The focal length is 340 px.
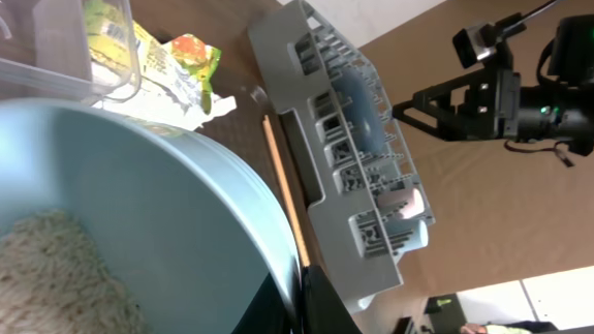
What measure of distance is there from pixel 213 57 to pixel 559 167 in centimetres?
92.8

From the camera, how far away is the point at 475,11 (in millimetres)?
947

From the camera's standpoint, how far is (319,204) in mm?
499

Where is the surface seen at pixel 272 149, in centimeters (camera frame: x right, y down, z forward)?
(-3.5, -2.5, 47.4)

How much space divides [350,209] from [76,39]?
37.6cm

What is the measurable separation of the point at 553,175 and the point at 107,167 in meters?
1.05

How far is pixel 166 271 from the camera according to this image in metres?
0.14

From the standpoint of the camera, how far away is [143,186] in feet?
0.41

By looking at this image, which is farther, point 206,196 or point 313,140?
point 313,140

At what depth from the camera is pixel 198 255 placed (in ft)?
0.42

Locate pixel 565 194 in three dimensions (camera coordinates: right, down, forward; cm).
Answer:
(69.7, 7.3, 86.1)

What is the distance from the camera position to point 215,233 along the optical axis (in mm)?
124

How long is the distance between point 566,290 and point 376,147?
305.8 centimetres

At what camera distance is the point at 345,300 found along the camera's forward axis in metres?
0.48

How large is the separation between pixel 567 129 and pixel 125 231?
41.7cm

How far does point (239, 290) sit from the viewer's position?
12.5 centimetres

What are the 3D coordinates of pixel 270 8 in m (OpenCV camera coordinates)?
(-0.056, -0.328, 0.690)

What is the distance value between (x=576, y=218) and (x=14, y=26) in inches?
44.47

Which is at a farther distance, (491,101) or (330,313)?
(491,101)

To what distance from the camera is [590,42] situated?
0.32m

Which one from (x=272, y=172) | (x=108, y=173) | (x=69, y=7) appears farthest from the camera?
(x=272, y=172)

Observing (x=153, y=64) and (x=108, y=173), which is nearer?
(x=108, y=173)

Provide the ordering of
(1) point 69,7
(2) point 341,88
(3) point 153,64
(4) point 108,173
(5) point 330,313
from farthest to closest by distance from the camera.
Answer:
(2) point 341,88 → (3) point 153,64 → (1) point 69,7 → (4) point 108,173 → (5) point 330,313
